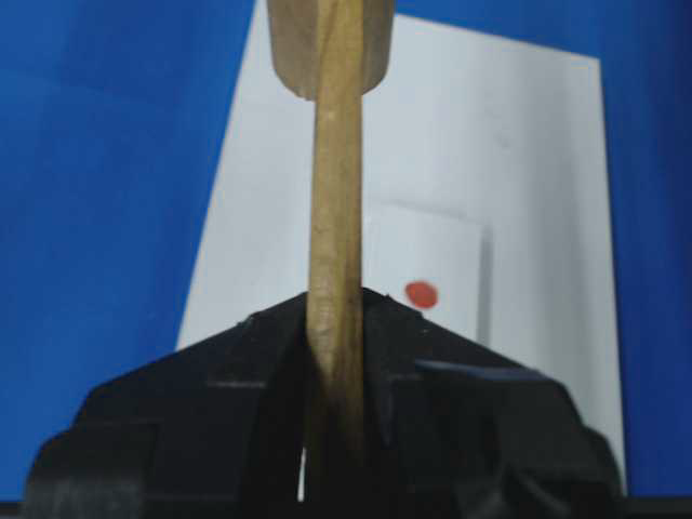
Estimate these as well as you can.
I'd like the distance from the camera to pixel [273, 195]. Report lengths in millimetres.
387
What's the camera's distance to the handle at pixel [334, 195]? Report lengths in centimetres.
13.4
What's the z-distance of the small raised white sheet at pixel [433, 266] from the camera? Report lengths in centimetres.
36.4
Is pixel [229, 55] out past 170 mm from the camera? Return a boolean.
true
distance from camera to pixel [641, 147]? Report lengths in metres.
0.445
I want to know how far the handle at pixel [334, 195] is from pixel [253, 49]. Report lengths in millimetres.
323
